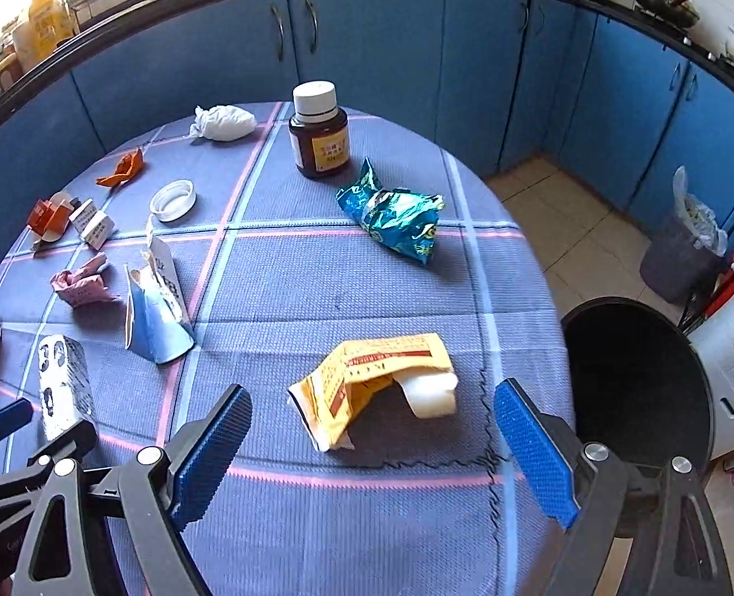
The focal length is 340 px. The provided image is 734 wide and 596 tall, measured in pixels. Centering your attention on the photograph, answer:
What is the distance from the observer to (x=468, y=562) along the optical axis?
0.359ft

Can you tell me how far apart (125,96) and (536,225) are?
3.928 ft

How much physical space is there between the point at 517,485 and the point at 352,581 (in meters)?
0.086

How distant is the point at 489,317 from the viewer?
0.177 metres

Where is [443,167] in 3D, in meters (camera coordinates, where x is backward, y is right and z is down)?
(-0.252, 0.061, -0.105)

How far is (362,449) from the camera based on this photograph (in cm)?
14.2

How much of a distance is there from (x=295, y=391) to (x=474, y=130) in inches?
40.51

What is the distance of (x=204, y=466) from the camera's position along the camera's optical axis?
2.97 inches

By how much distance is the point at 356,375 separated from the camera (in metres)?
0.125

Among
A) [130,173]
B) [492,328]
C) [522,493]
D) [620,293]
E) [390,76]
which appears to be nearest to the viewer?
[522,493]

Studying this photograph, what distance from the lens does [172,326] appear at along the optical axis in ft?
0.588

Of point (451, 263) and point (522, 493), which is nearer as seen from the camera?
point (522, 493)

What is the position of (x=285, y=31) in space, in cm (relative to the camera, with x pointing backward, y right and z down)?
(-43.7, -14.3, -45.6)

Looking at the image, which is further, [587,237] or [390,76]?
[587,237]

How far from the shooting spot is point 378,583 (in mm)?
107

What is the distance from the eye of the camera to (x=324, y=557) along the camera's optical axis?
0.115m

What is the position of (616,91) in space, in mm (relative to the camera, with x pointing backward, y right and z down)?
(-794, 895, -738)

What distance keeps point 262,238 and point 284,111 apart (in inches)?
7.69

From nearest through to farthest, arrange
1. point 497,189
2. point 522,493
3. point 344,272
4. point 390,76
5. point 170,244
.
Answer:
point 522,493 → point 344,272 → point 170,244 → point 390,76 → point 497,189

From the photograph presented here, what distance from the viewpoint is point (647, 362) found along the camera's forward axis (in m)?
0.276

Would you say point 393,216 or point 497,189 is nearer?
point 393,216

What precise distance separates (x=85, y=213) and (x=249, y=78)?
390 millimetres

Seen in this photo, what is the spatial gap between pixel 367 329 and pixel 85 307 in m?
0.215
